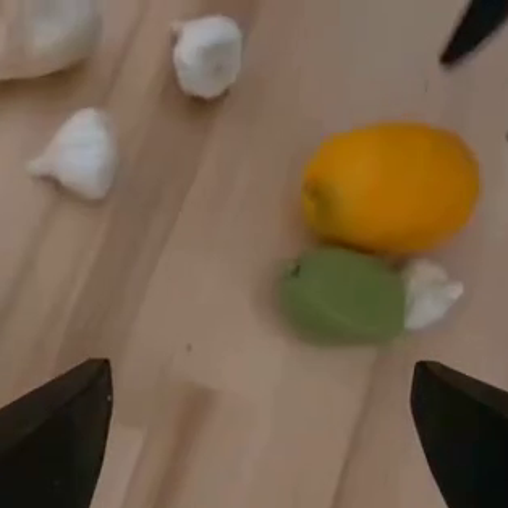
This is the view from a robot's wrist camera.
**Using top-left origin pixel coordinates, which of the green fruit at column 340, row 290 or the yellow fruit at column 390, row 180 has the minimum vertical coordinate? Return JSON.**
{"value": "the yellow fruit"}

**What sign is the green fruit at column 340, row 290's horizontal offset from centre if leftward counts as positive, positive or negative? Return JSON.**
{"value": "negative"}

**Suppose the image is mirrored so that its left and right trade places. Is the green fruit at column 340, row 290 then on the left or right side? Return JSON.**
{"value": "left"}

